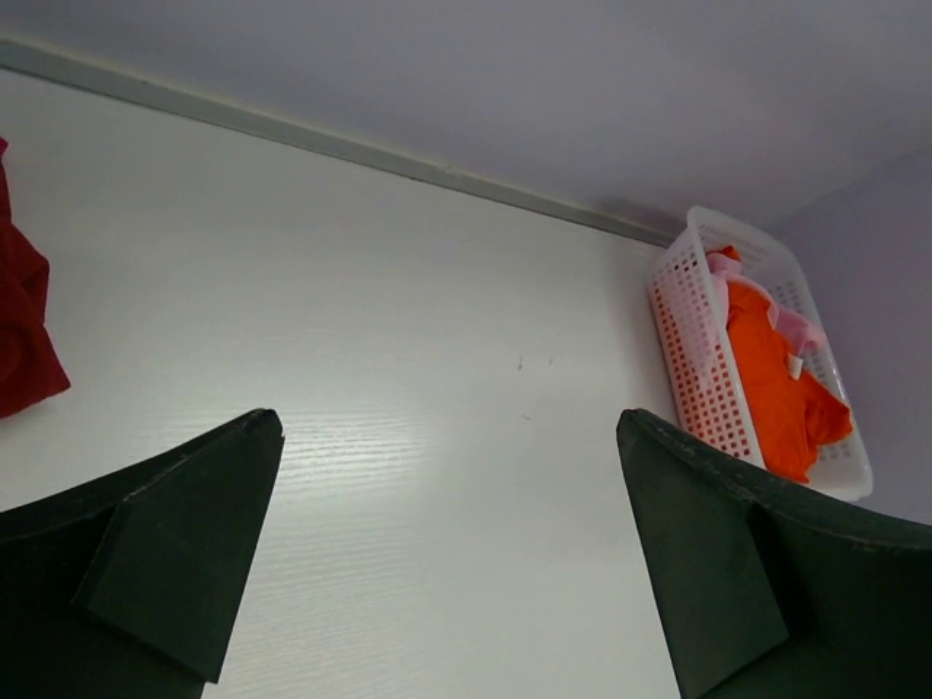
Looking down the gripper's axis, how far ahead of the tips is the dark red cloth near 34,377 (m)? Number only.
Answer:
0.089
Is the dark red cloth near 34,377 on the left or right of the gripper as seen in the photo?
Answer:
left
